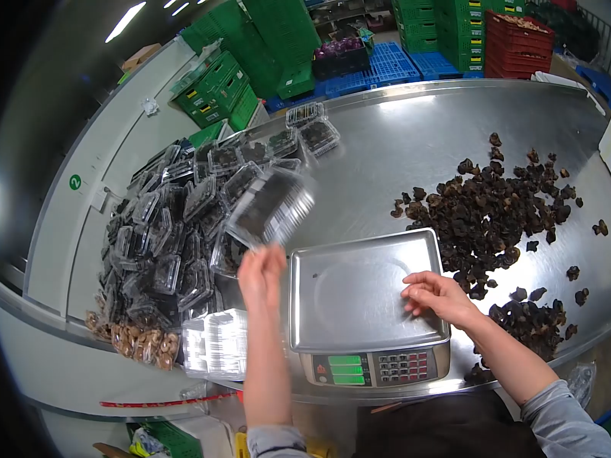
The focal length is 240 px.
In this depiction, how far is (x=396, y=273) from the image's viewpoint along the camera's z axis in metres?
0.458

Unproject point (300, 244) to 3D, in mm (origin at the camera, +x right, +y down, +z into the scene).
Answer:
(-16, 45, 698)

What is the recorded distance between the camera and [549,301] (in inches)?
13.22

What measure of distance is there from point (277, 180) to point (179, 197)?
617 mm

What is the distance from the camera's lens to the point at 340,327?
46.0 cm

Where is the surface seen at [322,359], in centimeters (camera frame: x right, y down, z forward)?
(2.9, 29.8, 48.1)

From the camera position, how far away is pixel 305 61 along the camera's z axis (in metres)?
2.380

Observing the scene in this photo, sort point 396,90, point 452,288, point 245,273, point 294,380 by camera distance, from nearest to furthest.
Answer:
point 452,288
point 245,273
point 294,380
point 396,90

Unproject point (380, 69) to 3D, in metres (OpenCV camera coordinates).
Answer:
(0.833, -1.962, 2.287)

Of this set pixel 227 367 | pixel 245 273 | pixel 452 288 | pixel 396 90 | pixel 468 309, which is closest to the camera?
pixel 468 309

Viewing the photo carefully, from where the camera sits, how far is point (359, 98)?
93.0 centimetres

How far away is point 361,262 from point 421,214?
23.6cm

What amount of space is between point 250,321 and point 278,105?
3.009m

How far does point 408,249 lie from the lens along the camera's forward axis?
1.541ft

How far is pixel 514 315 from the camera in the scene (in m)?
0.365

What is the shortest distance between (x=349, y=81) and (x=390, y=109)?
1959 millimetres

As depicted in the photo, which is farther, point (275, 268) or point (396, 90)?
point (396, 90)

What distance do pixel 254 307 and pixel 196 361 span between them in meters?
0.404

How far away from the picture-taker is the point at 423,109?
786 mm

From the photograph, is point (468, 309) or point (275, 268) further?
point (275, 268)

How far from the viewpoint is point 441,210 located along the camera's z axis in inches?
21.05

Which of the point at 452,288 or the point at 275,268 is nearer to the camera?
the point at 452,288

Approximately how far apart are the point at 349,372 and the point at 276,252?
12.63 inches
